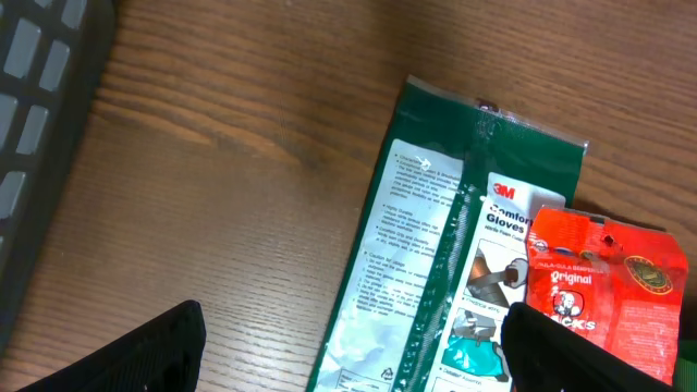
Question: Forward gap along the tool axis between gripper tips and the red snack packet located at (608, 265), in centimetres? Tell me briefly.
Answer: Still 11.4 cm.

Question: Forward gap along the tool axis between gripper tips and the green pack located at (473, 168), in centimetres? Tell me briefly.
Answer: Still 15.8 cm.

Question: The red snack packet located at (608, 265) is on the left or the right of the end effector? Tell me briefly.
Answer: Should be right.

